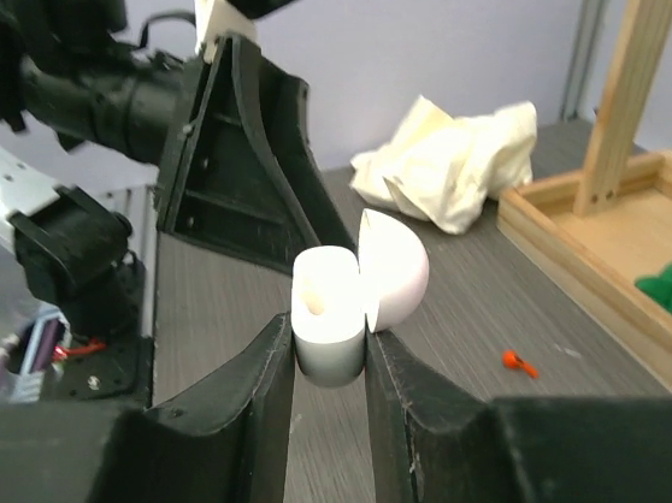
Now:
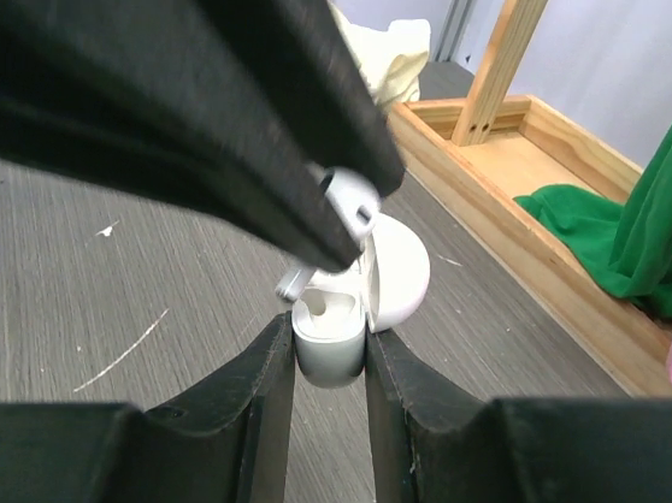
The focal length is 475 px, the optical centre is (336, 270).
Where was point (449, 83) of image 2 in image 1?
[574, 145]
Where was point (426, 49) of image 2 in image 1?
[532, 132]
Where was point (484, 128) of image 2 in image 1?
[608, 196]
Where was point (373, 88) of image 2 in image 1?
[478, 183]
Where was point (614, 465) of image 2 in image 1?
on the gripper
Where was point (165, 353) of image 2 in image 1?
[299, 454]
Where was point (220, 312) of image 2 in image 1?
[344, 415]
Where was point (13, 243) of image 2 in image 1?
[191, 360]
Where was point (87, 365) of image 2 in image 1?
hidden
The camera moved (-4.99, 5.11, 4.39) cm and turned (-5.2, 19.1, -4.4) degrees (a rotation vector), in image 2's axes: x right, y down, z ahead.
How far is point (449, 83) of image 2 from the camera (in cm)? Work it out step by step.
Match in image 1: (574, 145)
Lens distortion: small
Corrected for the turn = (574, 145) rotated by (5.2, -19.1, 4.4) degrees = (412, 125)
Disparity in y = 125 − 83 = 42 px
Pixels from centre = 125 − 270 = -145 px
Depth = (focal length × move down − pixels from centre × move ahead) ÷ disparity = (475 × 5.11 − (-145) × 4.39) ÷ 42 = (2427.25 − (-636.55)) ÷ 42 = 3063.8 ÷ 42 = 72.9 cm
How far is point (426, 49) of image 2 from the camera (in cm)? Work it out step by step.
Match in image 1: (532, 132)
Lens distortion: small
Corrected for the turn = (532, 132) rotated by (5.2, -19.1, 4.4) degrees = (377, 106)
Disparity in y = 106 − 49 = 57 px
Pixels from centre = 106 − 270 = -164 px
Depth = (focal length × move down − pixels from centre × move ahead) ÷ disparity = (475 × 5.11 − (-164) × 4.39) ÷ 57 = (2427.25 − (-719.96)) ÷ 57 = 3147.21 ÷ 57 = 55.2 cm
